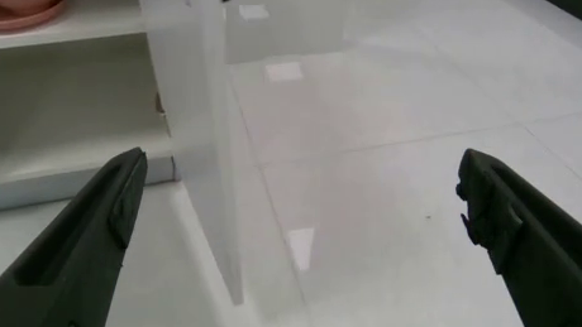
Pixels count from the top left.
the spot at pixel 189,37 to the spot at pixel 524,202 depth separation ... 29 centimeters
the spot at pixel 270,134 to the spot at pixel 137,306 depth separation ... 36 centimeters
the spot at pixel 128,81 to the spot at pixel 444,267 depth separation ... 21 centimeters
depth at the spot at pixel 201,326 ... 73 centimeters
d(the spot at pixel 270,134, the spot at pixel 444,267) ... 54 centimeters
